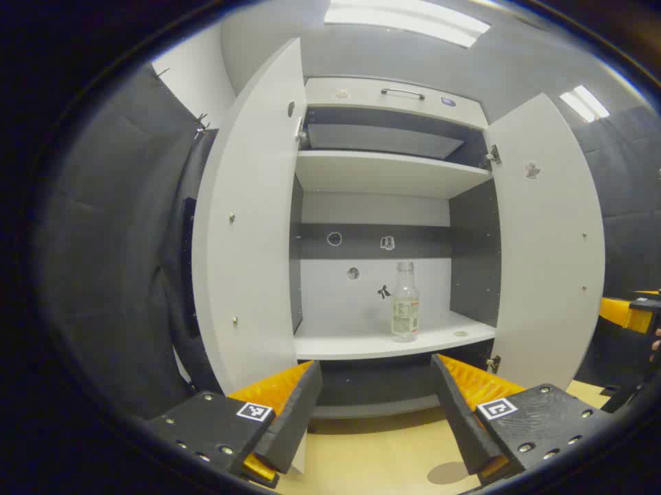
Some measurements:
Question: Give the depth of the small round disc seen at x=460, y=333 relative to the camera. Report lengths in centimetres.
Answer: ~43.4 cm

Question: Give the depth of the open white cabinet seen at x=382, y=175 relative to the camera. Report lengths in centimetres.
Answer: ~52.4 cm

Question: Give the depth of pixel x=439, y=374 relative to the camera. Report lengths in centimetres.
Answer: ~11.1 cm

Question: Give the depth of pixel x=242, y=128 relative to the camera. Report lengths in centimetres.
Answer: ~16.3 cm

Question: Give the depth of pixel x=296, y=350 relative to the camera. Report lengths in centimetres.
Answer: ~41.0 cm

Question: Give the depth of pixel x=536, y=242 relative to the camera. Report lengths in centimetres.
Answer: ~28.6 cm

